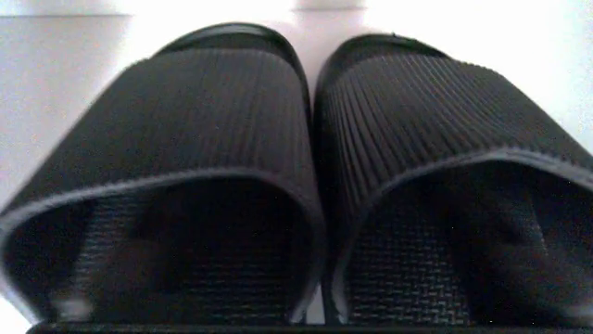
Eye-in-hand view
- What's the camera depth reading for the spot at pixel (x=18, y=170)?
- Around 17.6 cm
